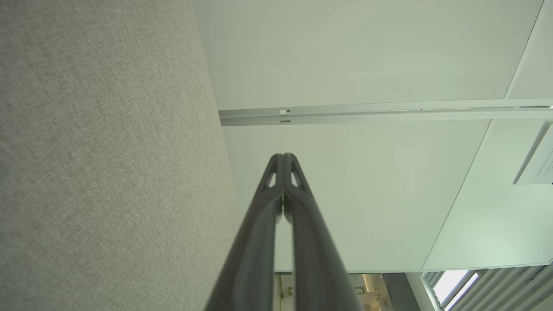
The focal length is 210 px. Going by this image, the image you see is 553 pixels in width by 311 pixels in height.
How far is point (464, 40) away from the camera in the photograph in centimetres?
52.8

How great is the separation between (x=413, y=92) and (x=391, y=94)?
63mm

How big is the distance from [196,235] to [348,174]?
636 millimetres

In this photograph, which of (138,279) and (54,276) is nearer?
(54,276)

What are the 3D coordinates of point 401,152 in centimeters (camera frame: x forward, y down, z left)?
(72.1, 1.4, -43.2)

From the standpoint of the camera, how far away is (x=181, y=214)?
248 millimetres

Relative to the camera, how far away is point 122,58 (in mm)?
165

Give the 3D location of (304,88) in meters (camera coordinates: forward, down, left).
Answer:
(0.643, -0.184, -0.088)

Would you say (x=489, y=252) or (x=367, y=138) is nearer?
(x=367, y=138)

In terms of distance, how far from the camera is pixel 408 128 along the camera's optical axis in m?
0.671

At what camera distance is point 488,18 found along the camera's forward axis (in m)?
0.515

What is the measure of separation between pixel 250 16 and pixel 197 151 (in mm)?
433

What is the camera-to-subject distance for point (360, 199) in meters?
0.851

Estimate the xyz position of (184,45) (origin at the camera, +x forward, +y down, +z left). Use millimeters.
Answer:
(265, -132, 117)

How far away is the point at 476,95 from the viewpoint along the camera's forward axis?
0.615 meters

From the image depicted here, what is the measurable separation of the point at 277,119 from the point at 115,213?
0.584 metres

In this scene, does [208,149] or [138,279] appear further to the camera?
[208,149]

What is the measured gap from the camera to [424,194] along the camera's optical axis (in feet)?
2.644

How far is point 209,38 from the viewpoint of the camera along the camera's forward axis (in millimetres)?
577

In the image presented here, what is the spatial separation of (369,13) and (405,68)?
0.184m

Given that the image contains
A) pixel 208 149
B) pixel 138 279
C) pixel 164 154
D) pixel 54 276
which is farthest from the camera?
pixel 208 149

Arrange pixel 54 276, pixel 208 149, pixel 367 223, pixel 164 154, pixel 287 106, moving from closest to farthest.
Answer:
pixel 54 276 → pixel 164 154 → pixel 208 149 → pixel 287 106 → pixel 367 223

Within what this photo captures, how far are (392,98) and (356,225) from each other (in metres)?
0.583
